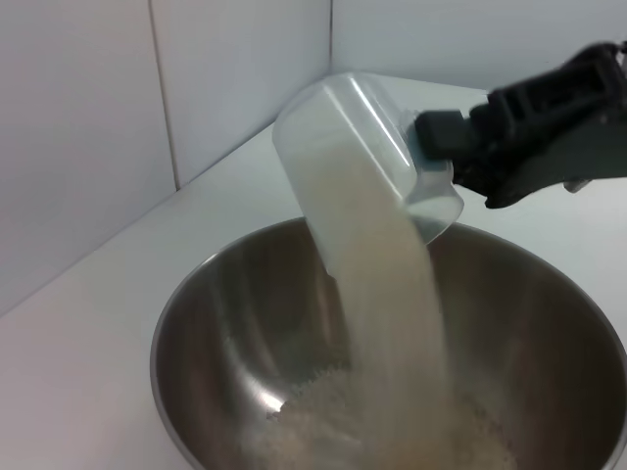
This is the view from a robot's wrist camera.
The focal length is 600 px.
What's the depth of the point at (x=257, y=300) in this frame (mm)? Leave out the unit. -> 360
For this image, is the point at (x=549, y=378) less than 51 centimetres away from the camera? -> Yes.
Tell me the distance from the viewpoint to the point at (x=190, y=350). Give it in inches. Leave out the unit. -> 12.4
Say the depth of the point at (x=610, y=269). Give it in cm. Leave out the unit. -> 47.0
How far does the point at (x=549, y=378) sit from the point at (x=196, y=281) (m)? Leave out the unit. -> 0.193
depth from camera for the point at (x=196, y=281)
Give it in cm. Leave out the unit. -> 32.1
